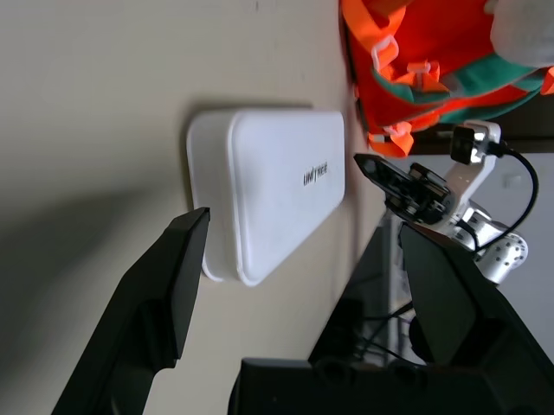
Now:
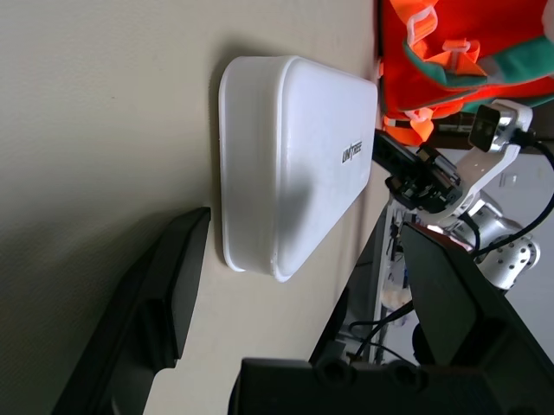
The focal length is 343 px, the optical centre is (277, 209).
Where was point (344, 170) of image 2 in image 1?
[307, 190]
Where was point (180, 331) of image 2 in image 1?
on the gripper
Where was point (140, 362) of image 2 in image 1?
on the gripper
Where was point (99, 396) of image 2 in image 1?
on the gripper
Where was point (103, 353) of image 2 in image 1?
on the gripper
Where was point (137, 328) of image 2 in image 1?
on the gripper
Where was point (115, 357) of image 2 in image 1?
on the gripper
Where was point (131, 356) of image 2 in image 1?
on the gripper
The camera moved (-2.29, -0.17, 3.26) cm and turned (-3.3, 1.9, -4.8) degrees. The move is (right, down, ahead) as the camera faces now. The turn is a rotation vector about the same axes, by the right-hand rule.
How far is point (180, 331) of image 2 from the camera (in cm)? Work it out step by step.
Same point in image 1: it moves with the camera, so can't triangulate
Estimated depth: about 8.7 cm
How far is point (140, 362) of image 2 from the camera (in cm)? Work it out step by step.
Same point in image 1: it moves with the camera, so can't triangulate
Estimated depth: about 7.5 cm
